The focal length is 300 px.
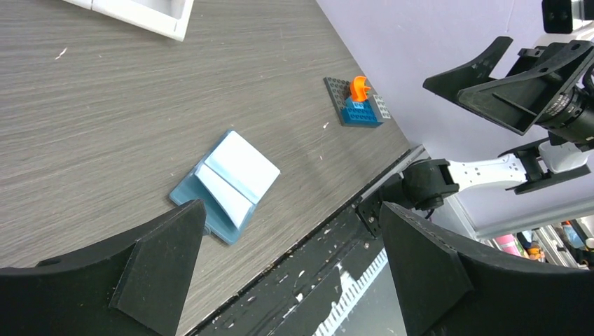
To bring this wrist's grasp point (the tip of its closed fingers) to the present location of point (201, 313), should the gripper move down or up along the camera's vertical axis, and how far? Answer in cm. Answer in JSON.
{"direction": "down", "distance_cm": 15.1}

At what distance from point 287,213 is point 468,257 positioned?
0.415 meters

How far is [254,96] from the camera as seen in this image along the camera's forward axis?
21.60 inches

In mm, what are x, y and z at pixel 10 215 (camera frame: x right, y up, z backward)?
(-274, -45, -287)

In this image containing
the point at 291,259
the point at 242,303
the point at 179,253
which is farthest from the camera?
the point at 291,259

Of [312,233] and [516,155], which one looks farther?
[516,155]

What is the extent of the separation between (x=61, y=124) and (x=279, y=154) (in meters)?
0.303

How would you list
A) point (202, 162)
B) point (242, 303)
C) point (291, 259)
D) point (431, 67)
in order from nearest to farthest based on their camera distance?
point (242, 303), point (202, 162), point (291, 259), point (431, 67)

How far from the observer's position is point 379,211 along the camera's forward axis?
1.990ft

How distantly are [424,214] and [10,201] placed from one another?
0.686 m

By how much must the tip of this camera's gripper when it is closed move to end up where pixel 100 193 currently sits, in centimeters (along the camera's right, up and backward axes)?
(-21.8, -1.0, -18.9)

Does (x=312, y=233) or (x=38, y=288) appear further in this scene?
(x=312, y=233)

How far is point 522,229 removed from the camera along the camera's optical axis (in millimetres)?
754

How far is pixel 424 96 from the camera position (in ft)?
2.643

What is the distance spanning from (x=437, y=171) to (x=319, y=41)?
0.449m

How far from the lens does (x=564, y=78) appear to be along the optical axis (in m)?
0.299

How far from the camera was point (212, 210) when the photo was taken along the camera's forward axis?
15.55 inches

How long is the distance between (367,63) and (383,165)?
33.6cm

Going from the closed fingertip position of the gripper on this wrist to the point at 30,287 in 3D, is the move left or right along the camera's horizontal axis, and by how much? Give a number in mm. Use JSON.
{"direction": "left", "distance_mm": 43}

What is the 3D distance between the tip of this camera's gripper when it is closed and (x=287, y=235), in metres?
0.329

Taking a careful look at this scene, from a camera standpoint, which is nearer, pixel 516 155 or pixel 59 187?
pixel 59 187

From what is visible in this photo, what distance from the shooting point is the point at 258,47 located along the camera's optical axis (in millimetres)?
616

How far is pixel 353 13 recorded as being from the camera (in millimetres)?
842

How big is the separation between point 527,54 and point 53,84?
0.572m

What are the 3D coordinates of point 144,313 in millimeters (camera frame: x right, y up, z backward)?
(-46, -44, -91)

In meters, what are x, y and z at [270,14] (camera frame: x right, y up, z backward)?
(-0.060, 0.355, -0.691)

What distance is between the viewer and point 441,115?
31.50 inches
